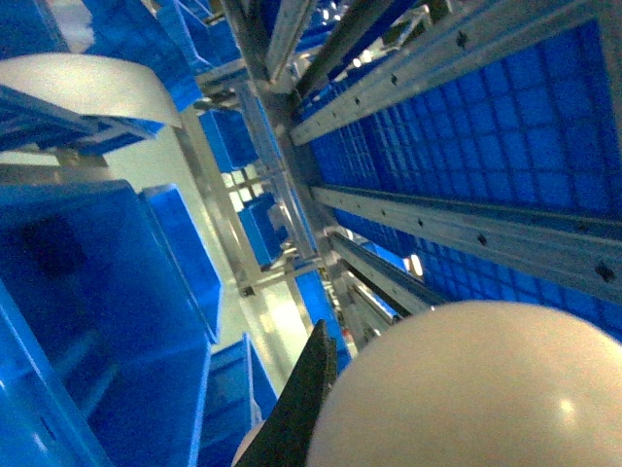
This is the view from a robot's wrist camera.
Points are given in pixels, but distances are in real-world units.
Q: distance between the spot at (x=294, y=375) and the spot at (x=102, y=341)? 27.1 in
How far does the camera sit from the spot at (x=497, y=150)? 12.5 in
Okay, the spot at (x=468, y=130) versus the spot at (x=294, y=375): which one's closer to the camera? The spot at (x=294, y=375)
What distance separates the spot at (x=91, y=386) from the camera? 23.3 in
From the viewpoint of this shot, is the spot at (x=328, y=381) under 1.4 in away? No
